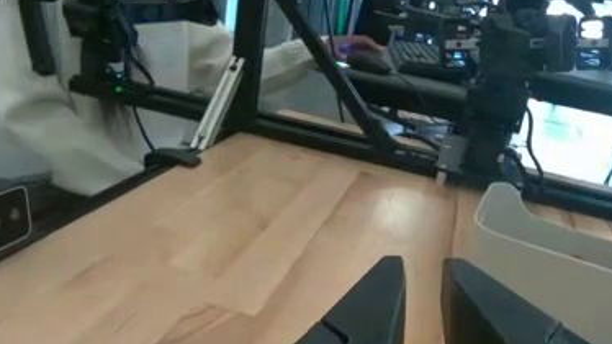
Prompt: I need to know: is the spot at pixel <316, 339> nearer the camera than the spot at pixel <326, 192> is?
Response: yes

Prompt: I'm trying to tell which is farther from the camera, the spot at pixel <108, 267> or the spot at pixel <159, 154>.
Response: spot at pixel <159, 154>

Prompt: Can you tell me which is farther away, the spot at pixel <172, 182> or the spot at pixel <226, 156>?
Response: spot at pixel <226, 156>

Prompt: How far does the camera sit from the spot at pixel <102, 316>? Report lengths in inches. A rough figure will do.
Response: 15

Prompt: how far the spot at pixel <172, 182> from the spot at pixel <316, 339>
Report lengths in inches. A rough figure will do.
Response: 22

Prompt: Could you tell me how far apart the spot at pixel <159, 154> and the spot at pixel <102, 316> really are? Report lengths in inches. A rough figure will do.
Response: 12

